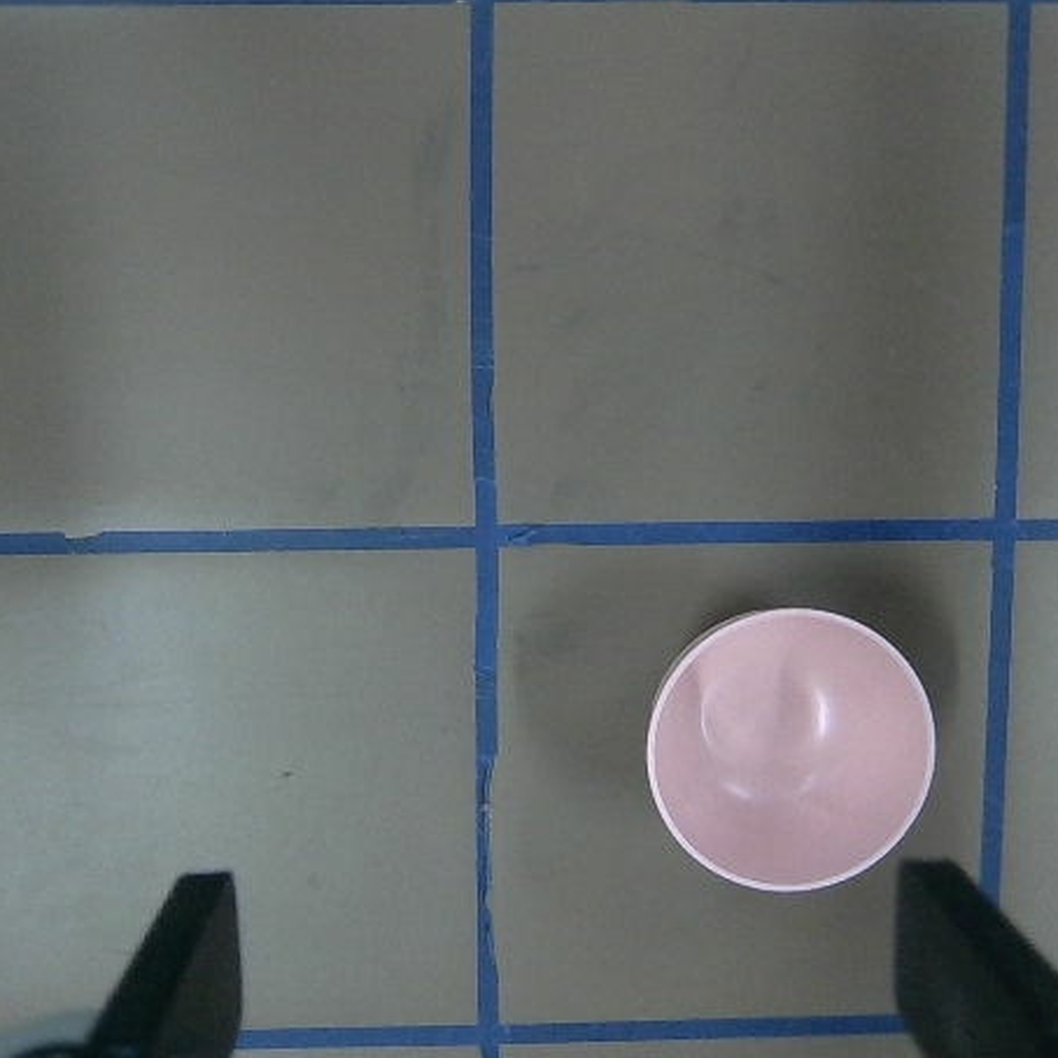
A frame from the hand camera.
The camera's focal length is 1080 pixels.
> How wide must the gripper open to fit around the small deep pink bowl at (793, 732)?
Probably around 11.7 centimetres.
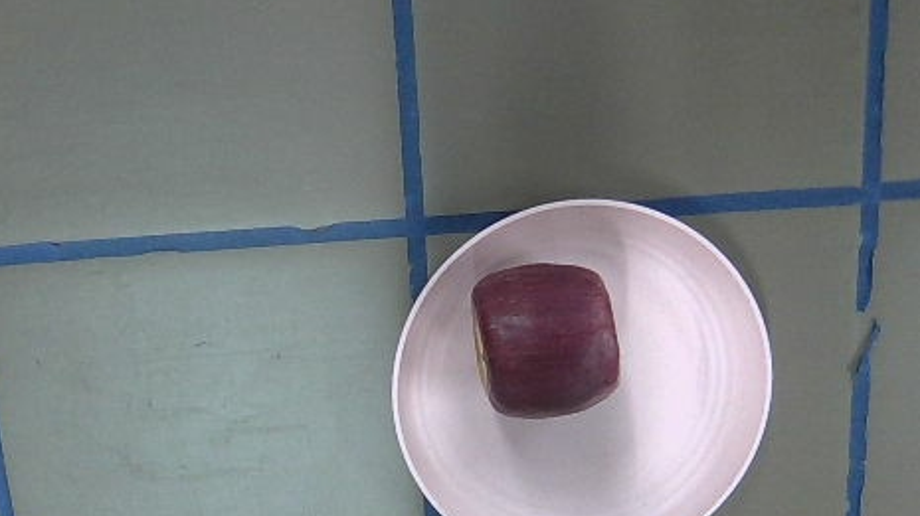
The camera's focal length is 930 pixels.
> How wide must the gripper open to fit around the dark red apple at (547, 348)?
Probably around 6.2 centimetres.
